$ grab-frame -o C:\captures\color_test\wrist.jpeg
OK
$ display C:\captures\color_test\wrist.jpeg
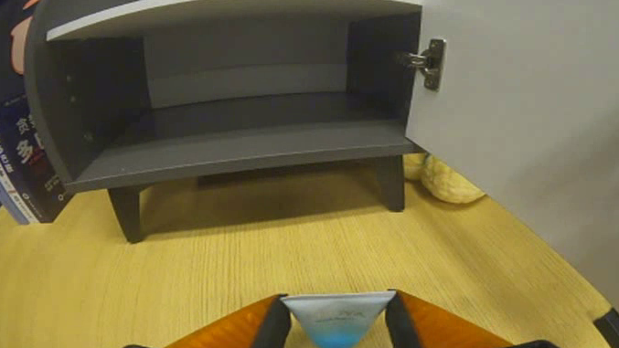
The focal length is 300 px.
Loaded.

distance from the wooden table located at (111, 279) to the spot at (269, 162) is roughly 222 millimeters
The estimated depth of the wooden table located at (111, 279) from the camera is 242 millimeters.
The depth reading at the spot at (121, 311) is 210 millimeters.
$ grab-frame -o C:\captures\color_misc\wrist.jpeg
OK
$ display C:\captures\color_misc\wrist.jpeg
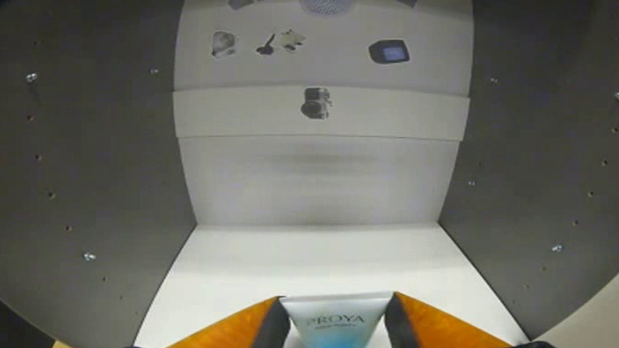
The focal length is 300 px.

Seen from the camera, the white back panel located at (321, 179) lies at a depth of 408 millimeters.
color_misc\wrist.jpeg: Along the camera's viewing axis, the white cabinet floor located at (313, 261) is 354 millimeters out.
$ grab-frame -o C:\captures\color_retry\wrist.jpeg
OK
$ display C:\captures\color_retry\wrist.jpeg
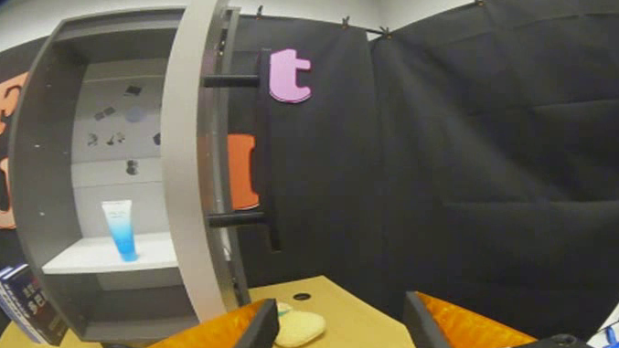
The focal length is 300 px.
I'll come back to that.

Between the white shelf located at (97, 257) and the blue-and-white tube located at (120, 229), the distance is 132 millimeters.
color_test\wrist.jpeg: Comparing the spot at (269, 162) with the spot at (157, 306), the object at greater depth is the spot at (269, 162).
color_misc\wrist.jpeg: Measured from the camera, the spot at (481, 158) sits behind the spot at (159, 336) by 101 millimeters.
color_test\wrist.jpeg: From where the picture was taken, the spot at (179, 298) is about 233 millimeters away.
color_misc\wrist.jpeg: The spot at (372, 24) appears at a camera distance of 329 millimeters.
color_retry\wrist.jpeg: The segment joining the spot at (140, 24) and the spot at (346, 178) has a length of 1022 millimeters.
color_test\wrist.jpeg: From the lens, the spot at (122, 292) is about 231 millimeters away.
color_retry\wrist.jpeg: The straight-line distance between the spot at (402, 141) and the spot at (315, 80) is 479 millimeters.
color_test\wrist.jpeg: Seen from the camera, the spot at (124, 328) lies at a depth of 195 millimeters.
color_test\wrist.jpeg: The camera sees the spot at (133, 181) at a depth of 269 millimeters.
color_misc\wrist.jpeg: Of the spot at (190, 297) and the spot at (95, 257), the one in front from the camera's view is the spot at (95, 257).
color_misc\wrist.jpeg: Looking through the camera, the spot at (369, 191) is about 417 millimeters away.
